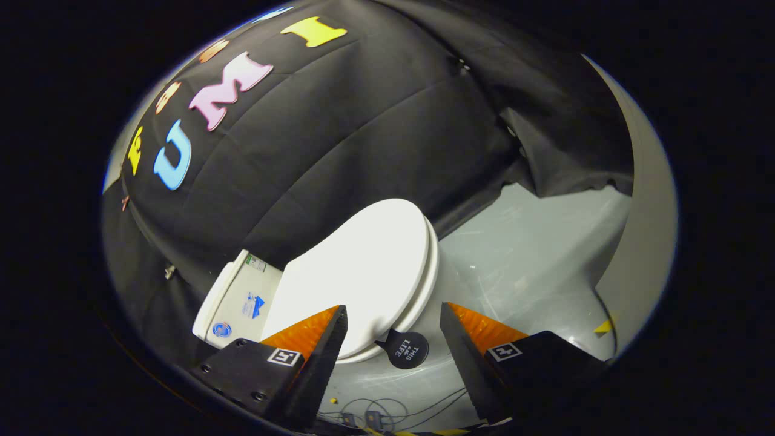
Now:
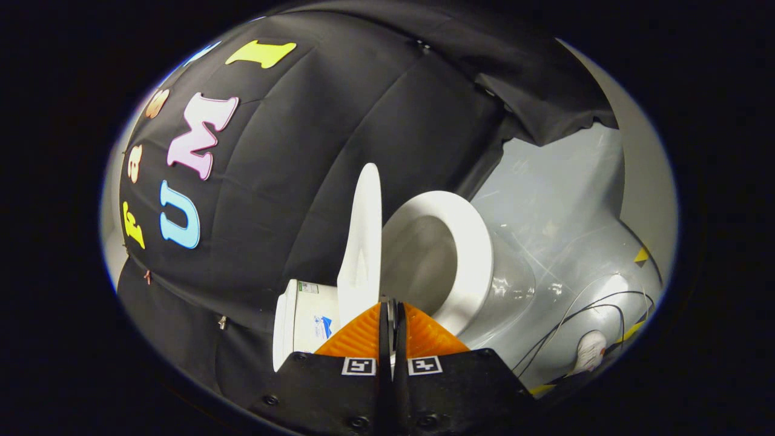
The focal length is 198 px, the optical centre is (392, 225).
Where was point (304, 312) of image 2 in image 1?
[241, 285]
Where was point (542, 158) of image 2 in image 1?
[537, 211]
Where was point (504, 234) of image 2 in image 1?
[469, 275]
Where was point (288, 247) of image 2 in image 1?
[253, 221]
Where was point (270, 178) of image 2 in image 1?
[265, 149]
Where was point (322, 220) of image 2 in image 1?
[294, 204]
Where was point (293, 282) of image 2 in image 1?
[243, 253]
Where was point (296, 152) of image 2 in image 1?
[298, 132]
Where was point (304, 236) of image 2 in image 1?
[272, 215]
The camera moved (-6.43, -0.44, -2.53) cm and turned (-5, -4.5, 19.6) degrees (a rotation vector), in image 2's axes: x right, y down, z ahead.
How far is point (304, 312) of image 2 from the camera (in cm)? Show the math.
Same point in image 1: (241, 285)
Lens distortion: too large to triangulate
Estimated depth ≈ 45.8 cm
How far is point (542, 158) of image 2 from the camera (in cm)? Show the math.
Same point in image 1: (537, 211)
Lens distortion: too large to triangulate
Estimated depth ≈ 57.4 cm
